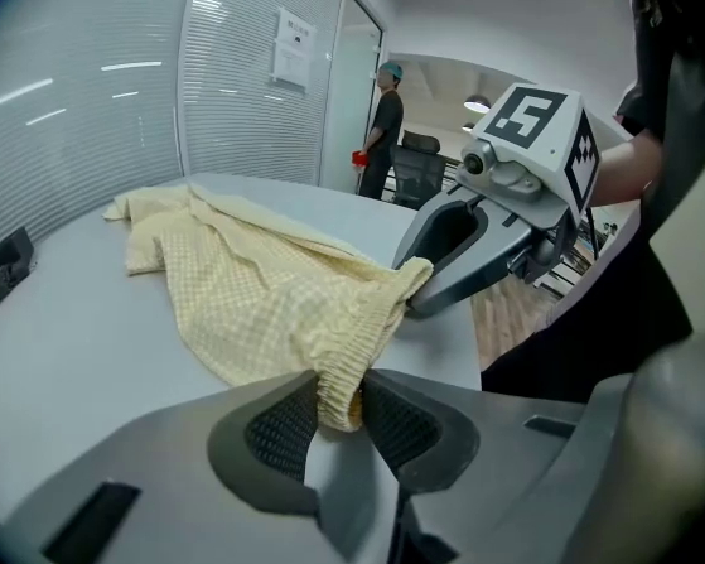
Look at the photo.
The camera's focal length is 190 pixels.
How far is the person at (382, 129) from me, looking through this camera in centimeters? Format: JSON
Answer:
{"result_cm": 137.3}
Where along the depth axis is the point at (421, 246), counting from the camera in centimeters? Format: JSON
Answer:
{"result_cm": 16.1}
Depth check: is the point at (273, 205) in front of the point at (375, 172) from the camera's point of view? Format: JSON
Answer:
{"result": true}
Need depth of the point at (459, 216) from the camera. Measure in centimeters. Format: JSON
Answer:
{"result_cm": 14.9}
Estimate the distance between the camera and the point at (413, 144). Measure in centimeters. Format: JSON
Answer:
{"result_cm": 127.4}
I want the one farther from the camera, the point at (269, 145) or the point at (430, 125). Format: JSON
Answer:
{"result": "point at (430, 125)"}
